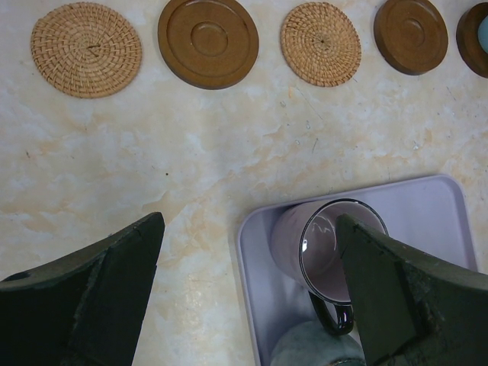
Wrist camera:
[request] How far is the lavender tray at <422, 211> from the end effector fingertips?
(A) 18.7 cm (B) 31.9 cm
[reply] (B) 31.9 cm
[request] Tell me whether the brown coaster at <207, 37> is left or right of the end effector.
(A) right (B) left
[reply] (B) left
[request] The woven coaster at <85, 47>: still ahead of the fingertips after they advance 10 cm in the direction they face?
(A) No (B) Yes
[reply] (B) Yes
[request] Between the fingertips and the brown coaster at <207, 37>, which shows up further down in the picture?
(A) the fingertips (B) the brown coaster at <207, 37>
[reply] (A) the fingertips
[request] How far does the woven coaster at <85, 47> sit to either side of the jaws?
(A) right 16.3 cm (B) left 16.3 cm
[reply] (B) left 16.3 cm
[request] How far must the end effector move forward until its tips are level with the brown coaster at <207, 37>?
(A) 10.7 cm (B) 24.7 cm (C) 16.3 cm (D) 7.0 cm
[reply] (B) 24.7 cm
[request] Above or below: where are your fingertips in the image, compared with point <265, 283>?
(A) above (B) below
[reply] (A) above
